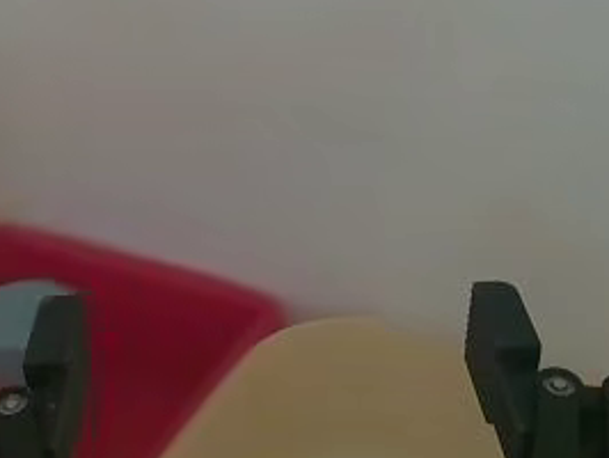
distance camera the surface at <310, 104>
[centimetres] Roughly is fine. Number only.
39
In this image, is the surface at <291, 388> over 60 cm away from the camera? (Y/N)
N
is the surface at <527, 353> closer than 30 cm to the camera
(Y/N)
Y
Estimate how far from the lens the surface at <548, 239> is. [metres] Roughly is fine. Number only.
0.38
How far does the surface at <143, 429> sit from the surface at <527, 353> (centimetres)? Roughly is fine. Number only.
31
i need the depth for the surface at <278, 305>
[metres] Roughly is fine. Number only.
0.43
